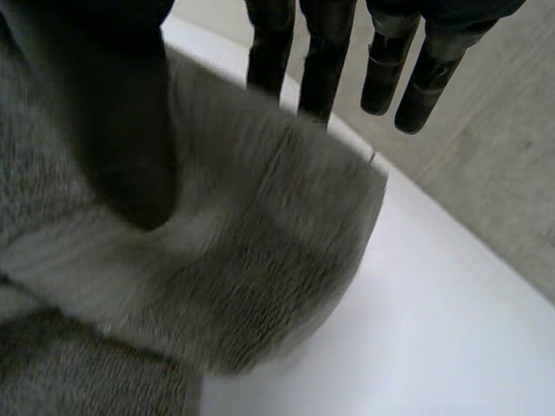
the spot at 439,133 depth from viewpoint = 59.8cm
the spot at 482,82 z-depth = 55.0cm
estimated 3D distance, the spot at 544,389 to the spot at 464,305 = 10.1cm
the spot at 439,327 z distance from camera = 35.0cm
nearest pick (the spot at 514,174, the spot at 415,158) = the spot at 514,174
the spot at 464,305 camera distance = 39.4cm
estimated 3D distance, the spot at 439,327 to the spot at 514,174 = 30.9cm
